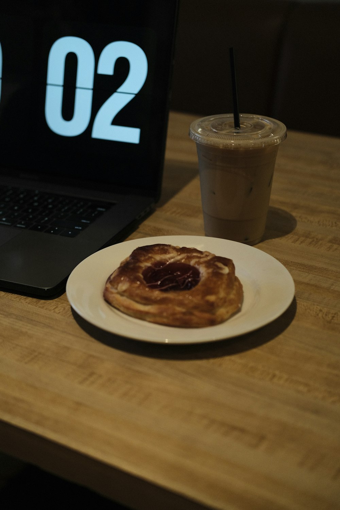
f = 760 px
(1) How far back from the lens is the flaky pastry crust @ <170, 302>, in inches?
Solution: ~24.0 inches
(2) What's the range from the camera to the white ceramic plate @ <248, 269>, in inches?
Solution: ~26.9 inches
(3) How do the clear plastic cup @ <236, 173> and the white ceramic plate @ <248, 269> compare in size? Which is bigger?
Solution: the white ceramic plate
(4) Quick one: depth of the clear plastic cup @ <236, 173>, in inches?
Solution: ~28.7 inches
